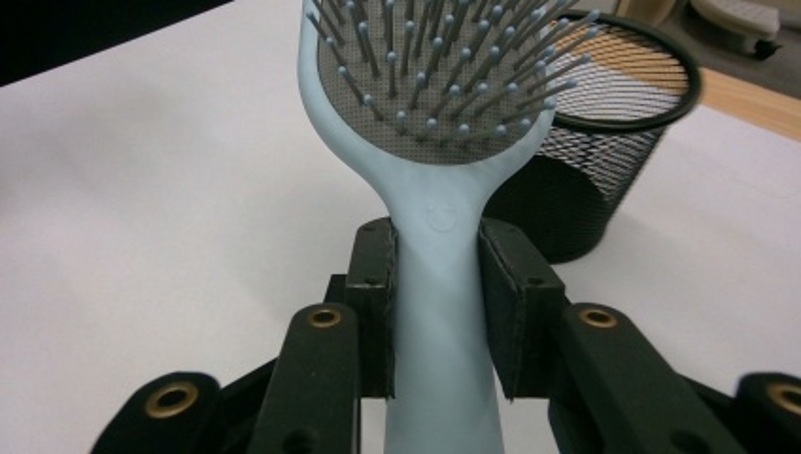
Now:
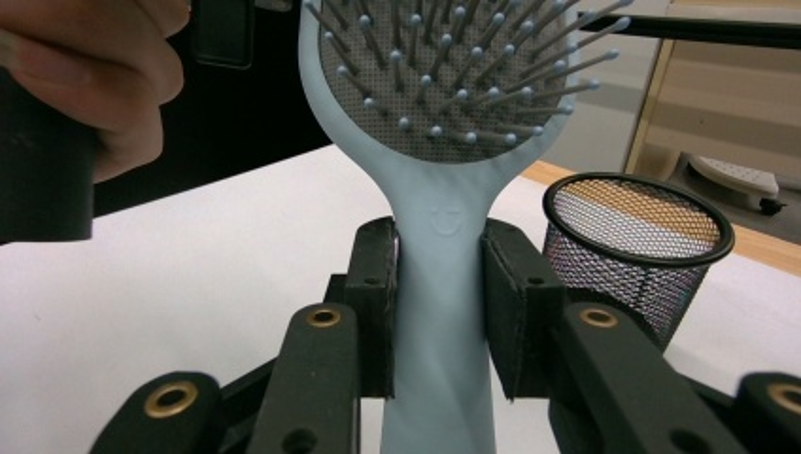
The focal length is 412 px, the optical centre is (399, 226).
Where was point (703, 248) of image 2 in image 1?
[666, 105]
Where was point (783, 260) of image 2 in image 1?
[758, 112]
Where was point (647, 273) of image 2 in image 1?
[591, 140]
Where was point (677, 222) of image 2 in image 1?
[642, 72]
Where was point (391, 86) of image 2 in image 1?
moved
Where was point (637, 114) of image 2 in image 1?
out of view
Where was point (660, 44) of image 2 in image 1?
out of view
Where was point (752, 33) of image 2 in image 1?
out of view
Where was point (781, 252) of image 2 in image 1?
[759, 103]
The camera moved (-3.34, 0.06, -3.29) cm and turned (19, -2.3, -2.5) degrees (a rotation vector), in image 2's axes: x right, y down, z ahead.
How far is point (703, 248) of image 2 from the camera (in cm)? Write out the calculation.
In image 1: (666, 105)
Lens distortion: small
With the camera's turn undone = (666, 105) rotated by (-19, 2.3, 2.5) degrees = (682, 255)
Parallax in x = 682 - 703 = -21 px
Pixels from centre = 682 - 399 = 283 px
Depth = (focal length * move right - pixels from centre * move ahead) / parallax = (412 * (-3.34) - 283 * (-3.29)) / (-21) = (-1376.08 - (-931.07)) / (-21) = -445.01 / (-21) = 21.2 cm
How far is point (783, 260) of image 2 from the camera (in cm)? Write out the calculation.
In image 1: (758, 112)
Lens distortion: small
With the camera's turn undone = (758, 112) rotated by (-19, 2.3, 2.5) degrees = (779, 266)
Parallax in y = 266 - 260 = 6 px, too small to triangulate
Estimated depth: about 36.0 cm
